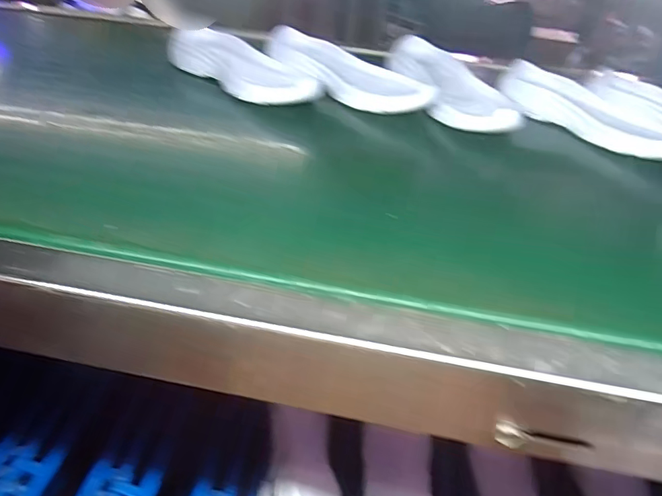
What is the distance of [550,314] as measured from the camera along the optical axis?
0.577m

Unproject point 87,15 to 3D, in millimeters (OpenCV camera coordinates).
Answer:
(-683, -652, 1300)

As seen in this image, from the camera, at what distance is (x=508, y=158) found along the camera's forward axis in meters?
0.597

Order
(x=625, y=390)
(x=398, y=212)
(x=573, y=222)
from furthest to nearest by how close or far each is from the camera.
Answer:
(x=398, y=212), (x=573, y=222), (x=625, y=390)

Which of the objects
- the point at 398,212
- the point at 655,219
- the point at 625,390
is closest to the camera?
the point at 625,390

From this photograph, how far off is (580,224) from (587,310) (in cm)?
9.7

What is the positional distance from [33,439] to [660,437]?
2.810ft

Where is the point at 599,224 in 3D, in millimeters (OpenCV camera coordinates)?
(295, -27, 547)

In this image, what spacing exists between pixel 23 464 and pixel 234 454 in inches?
10.91

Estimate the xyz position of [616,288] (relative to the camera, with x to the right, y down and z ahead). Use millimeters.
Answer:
(307, 43, 537)

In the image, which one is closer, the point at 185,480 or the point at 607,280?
the point at 607,280

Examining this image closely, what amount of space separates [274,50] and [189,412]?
21.20 inches

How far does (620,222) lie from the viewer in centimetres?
53.3

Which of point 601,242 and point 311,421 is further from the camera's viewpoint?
point 311,421

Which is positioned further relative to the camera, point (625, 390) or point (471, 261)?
point (471, 261)

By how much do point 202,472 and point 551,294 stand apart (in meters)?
0.500

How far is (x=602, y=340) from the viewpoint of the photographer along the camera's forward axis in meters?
0.327

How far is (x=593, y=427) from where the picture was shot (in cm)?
69.3

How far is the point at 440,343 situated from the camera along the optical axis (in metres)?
0.310

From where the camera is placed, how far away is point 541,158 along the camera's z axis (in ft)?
1.922

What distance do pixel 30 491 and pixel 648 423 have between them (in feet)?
2.687

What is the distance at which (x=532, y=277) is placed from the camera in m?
0.588

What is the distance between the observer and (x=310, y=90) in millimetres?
578
